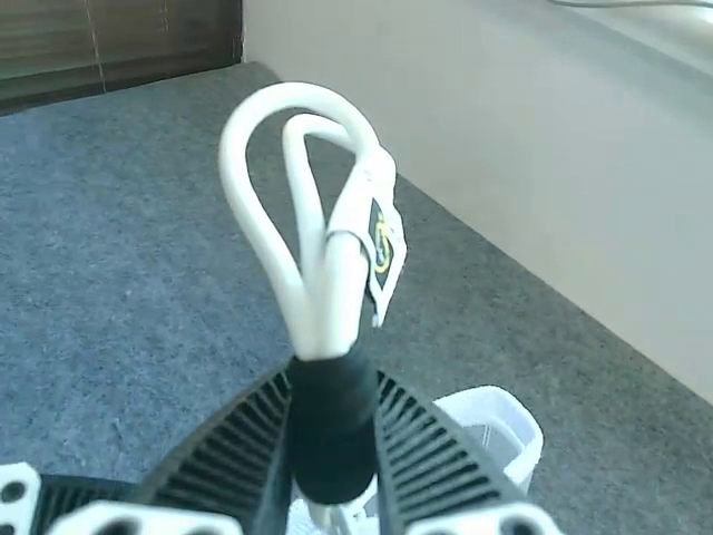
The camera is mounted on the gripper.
Query: Looking at this photo, what's the depth of the spot at pixel (589, 95)?
Result: 410mm
Query: Tell which is farther away: the spot at pixel (3, 259) or the black sleeve @ (330, 429).
Result: the spot at pixel (3, 259)
Query: Could you tell me how far apart the white loop strap @ (340, 272) and the black sleeve @ (330, 429) really are?
Result: 32mm
